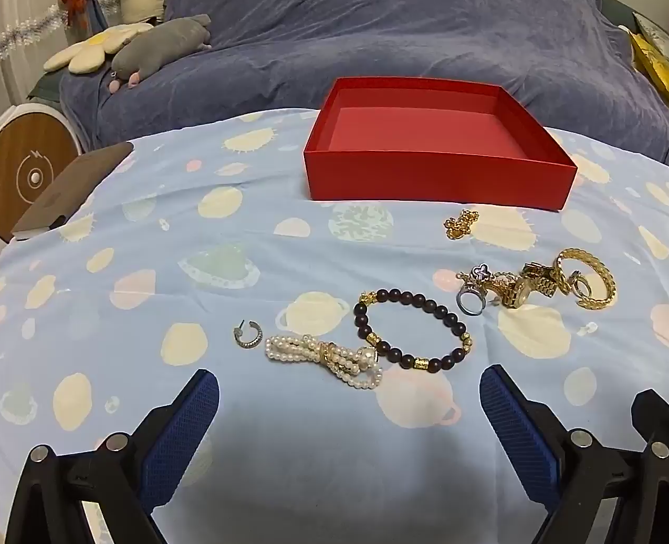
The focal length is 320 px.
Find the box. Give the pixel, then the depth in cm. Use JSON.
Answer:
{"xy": [439, 160], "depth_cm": 23.6}

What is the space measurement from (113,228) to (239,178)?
5.91 inches

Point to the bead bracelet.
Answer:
(413,328)

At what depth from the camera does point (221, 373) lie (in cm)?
17.9

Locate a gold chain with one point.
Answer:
(461, 224)

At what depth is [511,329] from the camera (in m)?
0.182

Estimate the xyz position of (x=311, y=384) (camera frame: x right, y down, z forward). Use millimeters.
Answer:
(-13, 62, 172)

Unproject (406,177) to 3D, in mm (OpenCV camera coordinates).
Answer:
(58, -77, 254)

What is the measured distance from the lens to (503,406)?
86mm

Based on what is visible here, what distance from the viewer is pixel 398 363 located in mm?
176

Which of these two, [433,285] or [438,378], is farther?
[433,285]

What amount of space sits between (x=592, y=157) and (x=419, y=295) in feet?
1.261

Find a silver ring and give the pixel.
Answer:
(469, 298)

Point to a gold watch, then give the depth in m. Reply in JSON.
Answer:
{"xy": [528, 283], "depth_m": 0.193}

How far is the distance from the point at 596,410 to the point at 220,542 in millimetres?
223

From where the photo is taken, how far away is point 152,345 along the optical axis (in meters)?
0.193

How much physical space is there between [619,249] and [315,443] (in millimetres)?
308

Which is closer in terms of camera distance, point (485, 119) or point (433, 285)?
point (433, 285)

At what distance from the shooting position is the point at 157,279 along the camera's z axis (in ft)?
0.767

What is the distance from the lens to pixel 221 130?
0.413m

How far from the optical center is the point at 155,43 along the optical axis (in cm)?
81.4

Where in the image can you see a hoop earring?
(247, 335)

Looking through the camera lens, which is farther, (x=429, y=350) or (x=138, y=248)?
(x=138, y=248)
